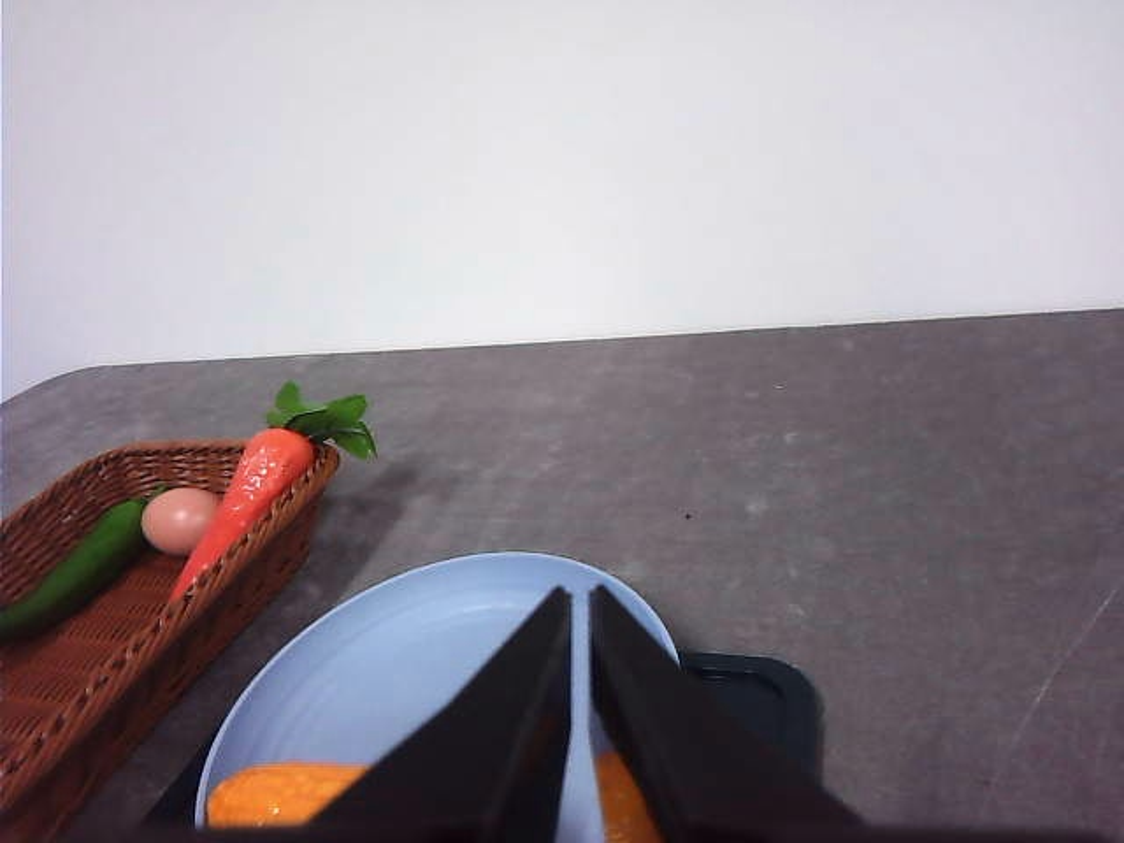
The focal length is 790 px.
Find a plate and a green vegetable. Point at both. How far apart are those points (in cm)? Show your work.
Plate: at (403, 650), depth ≈ 39.7 cm
Green vegetable: at (71, 568), depth ≈ 47.0 cm
Offset in the image plane ≈ 21.4 cm
Depth offset = 47.0 - 39.7 = 7.3 cm
Total distance = √(offset in the image plane² + depth offset²) = √(21.4² + 7.3²) = 22.6 cm
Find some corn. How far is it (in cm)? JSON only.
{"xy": [264, 798], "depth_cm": 29.0}
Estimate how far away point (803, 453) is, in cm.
51.2
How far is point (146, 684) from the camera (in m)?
0.368
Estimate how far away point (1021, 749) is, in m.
0.301
